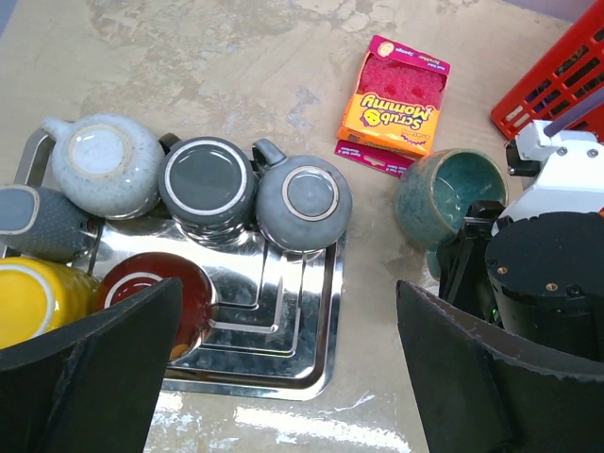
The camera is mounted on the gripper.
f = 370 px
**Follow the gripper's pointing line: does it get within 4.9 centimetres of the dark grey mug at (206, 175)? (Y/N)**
N

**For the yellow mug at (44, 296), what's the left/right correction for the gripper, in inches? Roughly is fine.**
Roughly 8 inches left for the yellow mug at (44, 296).

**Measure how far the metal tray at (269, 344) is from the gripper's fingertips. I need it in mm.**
It's 260 millimetres.

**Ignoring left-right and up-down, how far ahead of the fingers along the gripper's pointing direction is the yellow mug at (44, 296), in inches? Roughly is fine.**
3 inches from the fingertips.

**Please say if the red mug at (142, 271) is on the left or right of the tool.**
Confirmed: left.

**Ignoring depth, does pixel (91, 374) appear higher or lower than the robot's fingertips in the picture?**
Pixel (91, 374) is lower in the picture.

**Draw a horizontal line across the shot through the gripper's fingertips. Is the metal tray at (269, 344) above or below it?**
In the shot, the metal tray at (269, 344) is below the gripper's fingertips.

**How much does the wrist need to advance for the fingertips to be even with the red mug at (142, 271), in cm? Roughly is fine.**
About 10 centimetres along the axis.

